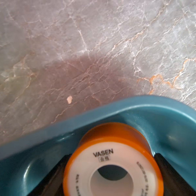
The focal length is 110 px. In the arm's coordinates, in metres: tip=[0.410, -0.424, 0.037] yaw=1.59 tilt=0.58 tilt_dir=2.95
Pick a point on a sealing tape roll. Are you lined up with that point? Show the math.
Sealing tape roll: at (113, 147)
Going straight down, the gripper lands at: (109, 150)
Error right in the image ≈ -0.004 m
Error up in the image ≈ 0.020 m
Image right, in the arm's axes = (cos(yaw), sin(yaw)) = (cos(1.59), sin(1.59)) = (-0.019, 1.000)
Image up, in the arm's axes = (-sin(yaw), cos(yaw)) = (-1.000, -0.019)
Move = error right · image right + error up · image up = -0.004 · (-0.019, 1.000) + 0.020 · (-1.000, -0.019) = (-0.020, -0.004) m
New position = tip + move = (0.410, -0.424) + (-0.020, -0.004) = (0.390, -0.428) m
Length of the move = √((-0.020)² + (-0.004)²) = 0.02040 m
Lined up (within 0.02 m)? 0.02040 ≥ 0.02, so no
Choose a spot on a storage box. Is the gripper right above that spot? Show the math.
Storage box: at (176, 108)
Going straight down, the gripper lands at: (109, 150)
Error right in the image ≈ 0.029 m
Error up in the image ≈ 0.041 m
Image right, in the arm's axes = (cos(yaw), sin(yaw)) = (cos(1.59), sin(1.59)) = (-0.019, 1.000)
Image up, in the arm's axes = (-sin(yaw), cos(yaw)) = (-1.000, -0.019)
Move = error right · image right + error up · image up = 0.029 · (-0.019, 1.000) + 0.041 · (-1.000, -0.019) = (-0.042, 0.028) m
New position = tip + move = (0.410, -0.424) + (-0.042, 0.028) = (0.368, -0.396) m
Length of the move = √((-0.042)² + 0.028²) = 0.050 m
Lined up (within 0.02 m)? 0.050 ≥ 0.02, so no
